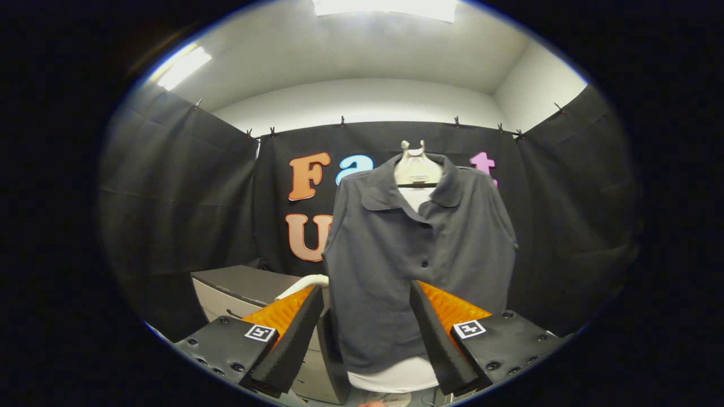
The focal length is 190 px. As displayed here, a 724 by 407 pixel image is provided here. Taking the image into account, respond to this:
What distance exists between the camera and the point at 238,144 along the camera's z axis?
3.227ft

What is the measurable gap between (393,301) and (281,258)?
0.980 m

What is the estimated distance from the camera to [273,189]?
115.7 cm

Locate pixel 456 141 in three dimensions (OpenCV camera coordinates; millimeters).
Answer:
(600, -530, 1054)

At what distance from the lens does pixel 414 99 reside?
1652mm

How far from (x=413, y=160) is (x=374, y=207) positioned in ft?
0.605

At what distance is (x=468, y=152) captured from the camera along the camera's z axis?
102.7 centimetres

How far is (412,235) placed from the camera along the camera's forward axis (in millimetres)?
388

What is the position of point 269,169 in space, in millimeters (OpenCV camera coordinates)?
(-695, -337, 1169)

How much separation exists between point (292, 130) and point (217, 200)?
0.816 metres

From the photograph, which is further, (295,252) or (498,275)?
(295,252)

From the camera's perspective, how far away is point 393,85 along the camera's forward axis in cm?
170.2

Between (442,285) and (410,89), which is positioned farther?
(410,89)

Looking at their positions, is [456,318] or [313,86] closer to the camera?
[456,318]

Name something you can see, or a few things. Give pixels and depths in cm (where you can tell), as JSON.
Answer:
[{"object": "cabinet", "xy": [237, 288], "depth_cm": 43.3}, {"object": "white handle", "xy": [302, 285]}, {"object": "gray shirt", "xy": [418, 254], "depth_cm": 37.6}]

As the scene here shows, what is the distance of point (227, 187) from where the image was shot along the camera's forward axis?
89.4 centimetres

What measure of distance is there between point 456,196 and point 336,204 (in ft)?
0.935

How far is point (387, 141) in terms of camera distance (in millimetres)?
1120
